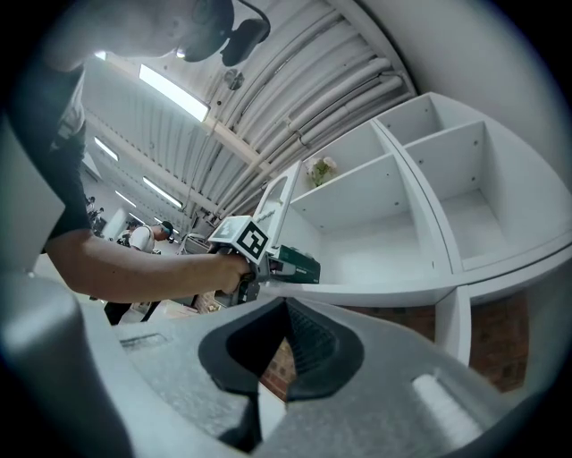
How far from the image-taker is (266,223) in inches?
23.38

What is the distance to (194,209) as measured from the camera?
3.774 m

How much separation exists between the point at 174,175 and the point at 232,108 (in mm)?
2475

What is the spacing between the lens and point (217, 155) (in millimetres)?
1992

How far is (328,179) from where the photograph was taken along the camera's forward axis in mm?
626

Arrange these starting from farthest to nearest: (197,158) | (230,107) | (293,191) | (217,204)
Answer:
(217,204) > (197,158) > (230,107) > (293,191)

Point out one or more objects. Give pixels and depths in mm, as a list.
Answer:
- pack [297, 266]: 317 mm

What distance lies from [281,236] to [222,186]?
2751mm

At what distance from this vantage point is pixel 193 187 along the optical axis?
2.908 metres

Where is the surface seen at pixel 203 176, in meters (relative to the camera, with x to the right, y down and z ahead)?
(-1.782, -1.093, 2.508)

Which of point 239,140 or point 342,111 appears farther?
point 239,140

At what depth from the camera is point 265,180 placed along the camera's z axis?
67.61 inches

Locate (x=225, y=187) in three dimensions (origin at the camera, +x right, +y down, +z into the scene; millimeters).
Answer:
(-1305, -864, 2666)

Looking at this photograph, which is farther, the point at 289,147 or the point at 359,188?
the point at 289,147

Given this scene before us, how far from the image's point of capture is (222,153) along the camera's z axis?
194.7 cm

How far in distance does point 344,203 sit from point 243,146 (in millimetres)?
1768

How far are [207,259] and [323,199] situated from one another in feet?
1.332

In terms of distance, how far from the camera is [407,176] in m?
0.218
